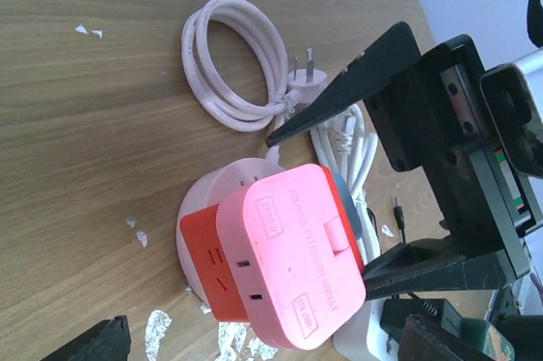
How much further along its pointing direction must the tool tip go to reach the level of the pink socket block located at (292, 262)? Approx. 4.4 centimetres.
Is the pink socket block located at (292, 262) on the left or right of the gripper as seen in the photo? Pretty sure it's right.
